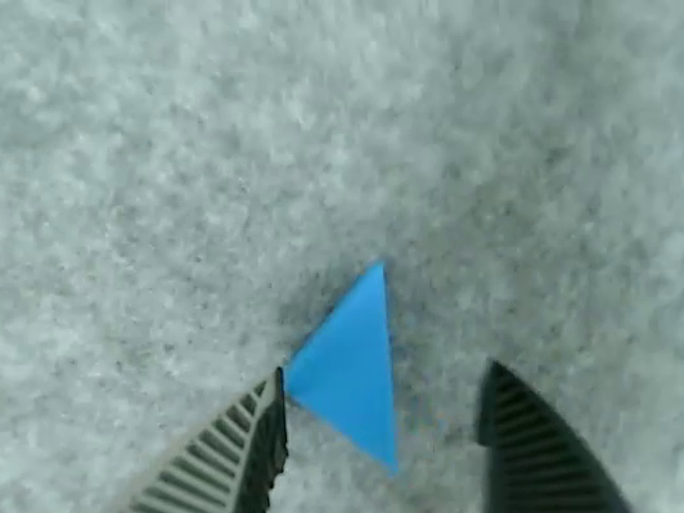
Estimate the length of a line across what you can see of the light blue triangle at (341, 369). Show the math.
Actual size ≈ 2.2 cm
Opposite edges: (285, 373), (391, 366)
Size in the image = √((391 - 285)² + (373 - 366)²) = 106 px
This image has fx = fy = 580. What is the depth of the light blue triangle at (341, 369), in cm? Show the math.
Depth = focal length × actual size / size in the image = 580 × 2.2 / 106 = 12.0 cm
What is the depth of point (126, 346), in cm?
12.8
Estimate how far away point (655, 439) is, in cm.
14.1
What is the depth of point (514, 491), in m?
0.088
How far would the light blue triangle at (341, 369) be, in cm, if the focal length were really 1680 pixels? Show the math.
Depth = focal length × actual size / size in the image = 1680 × 2.2 / 106 = 34.9 cm
